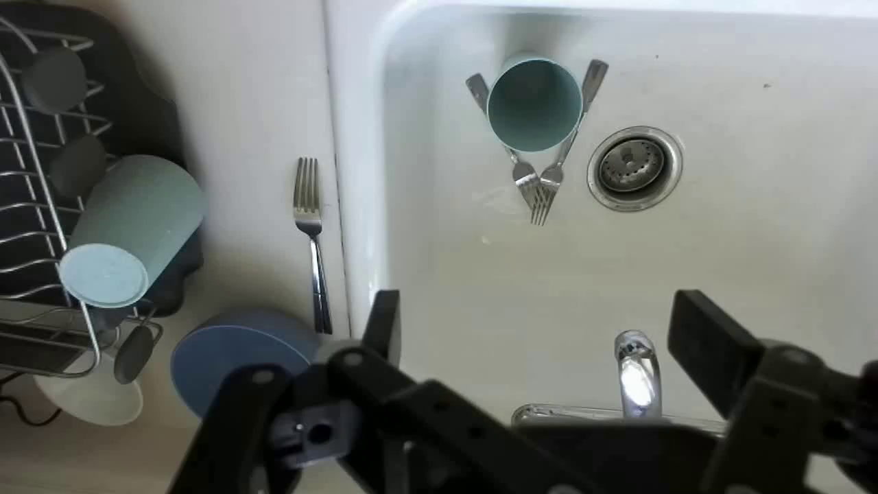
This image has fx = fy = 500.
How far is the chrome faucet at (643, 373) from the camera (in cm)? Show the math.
True size ≈ 2.6 cm
Opposite edges: (619, 377), (659, 372)
Size in the image = √((659 - 619)² + (377 - 372)²) = 40 px
Distance from the camera = focal length · true size / size in the image = 500 · 2.6 / 40 = 32.5 cm
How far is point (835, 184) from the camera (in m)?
0.592
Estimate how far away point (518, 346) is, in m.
0.596
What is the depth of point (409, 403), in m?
0.092
